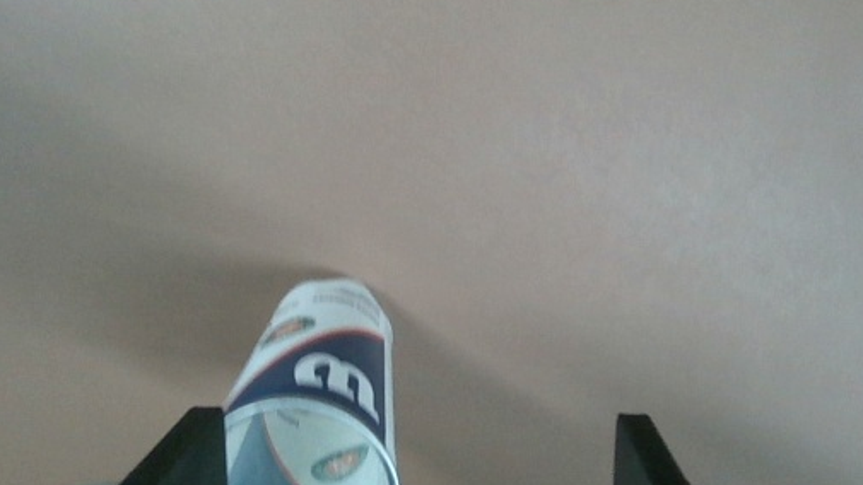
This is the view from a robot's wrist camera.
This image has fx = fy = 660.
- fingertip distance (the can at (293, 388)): 3.7 inches.
